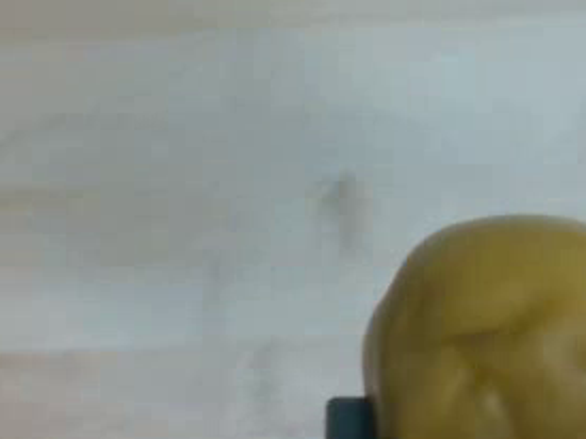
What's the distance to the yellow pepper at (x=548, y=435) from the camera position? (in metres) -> Depth: 0.143 metres.
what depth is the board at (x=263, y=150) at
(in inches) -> It's roughly 15.0 inches from the lens.
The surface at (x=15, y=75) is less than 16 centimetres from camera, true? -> nope
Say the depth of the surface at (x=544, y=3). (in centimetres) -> Estimated at 39.7 centimetres.
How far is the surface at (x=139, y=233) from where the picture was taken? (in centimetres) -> Its depth is about 37.3 centimetres.
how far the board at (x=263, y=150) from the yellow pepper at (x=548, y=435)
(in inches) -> Close to 9.7 inches.
